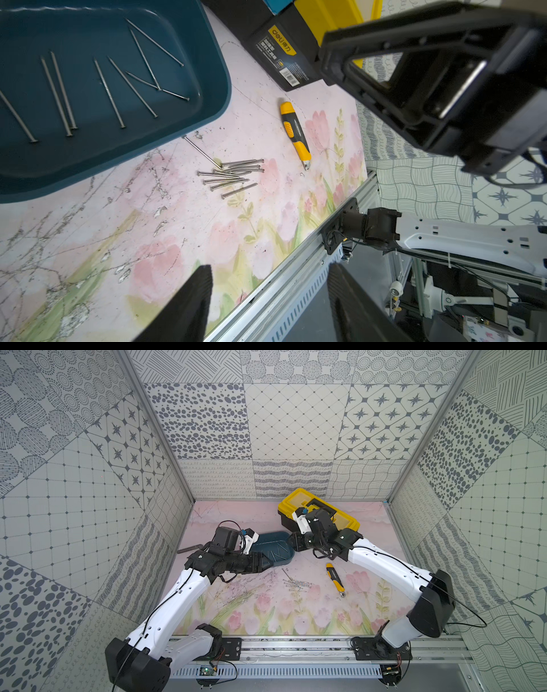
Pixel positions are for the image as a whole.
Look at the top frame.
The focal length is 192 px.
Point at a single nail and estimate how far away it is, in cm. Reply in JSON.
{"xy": [201, 151], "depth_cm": 28.4}
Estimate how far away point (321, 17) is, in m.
0.243
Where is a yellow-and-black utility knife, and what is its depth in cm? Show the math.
Pixel: (296, 133)
Opposite edges: (283, 102), (308, 168)
Apparent size = √((308 - 283)² + (168 - 102)²) = 71 px
Physical size ≈ 15.6 cm
Distance = focal length × physical size / apparent size = 192 × 15.6 / 71 = 42.2 cm
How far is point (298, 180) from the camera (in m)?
0.438
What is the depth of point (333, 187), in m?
0.539
